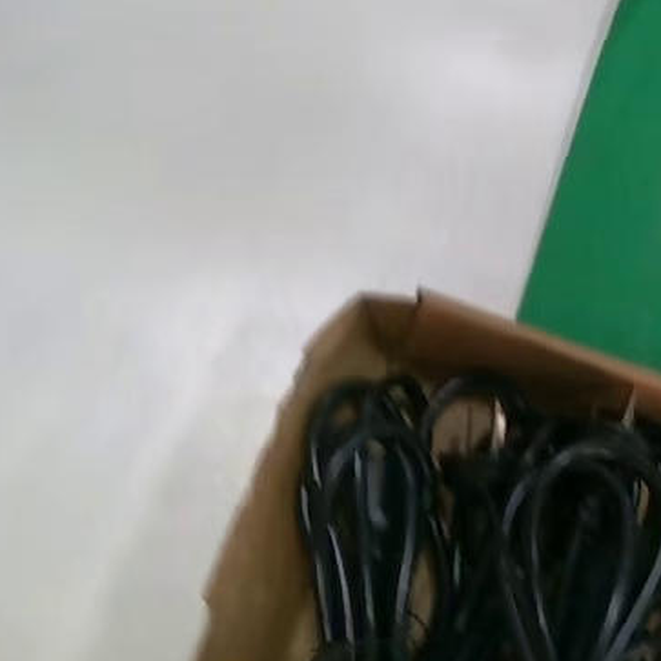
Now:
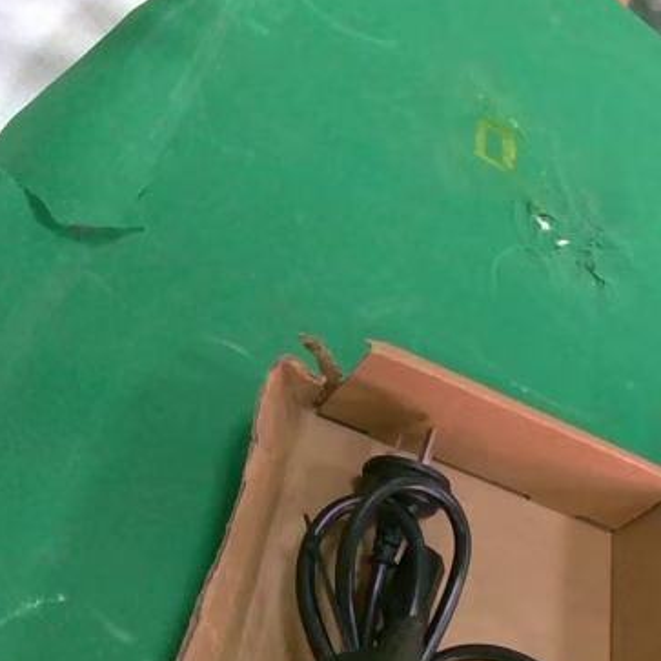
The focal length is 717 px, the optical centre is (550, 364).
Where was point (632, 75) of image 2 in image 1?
out of view
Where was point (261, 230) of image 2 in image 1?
out of view
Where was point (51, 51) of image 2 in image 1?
out of view
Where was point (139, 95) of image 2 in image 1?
out of view
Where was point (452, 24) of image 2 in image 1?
out of view
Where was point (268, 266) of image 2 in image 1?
out of view
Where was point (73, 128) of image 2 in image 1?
out of view
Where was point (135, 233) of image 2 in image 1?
out of view
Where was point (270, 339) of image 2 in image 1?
out of view
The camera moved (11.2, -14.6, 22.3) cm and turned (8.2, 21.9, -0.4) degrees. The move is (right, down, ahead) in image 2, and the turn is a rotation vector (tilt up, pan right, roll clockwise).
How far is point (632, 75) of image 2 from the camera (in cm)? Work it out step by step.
Match in image 1: out of view, so can't triangulate
Depth by eye ≈ 64.1 cm
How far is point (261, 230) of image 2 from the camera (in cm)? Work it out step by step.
Match in image 1: out of view, so can't triangulate
Depth by eye ≈ 33.0 cm
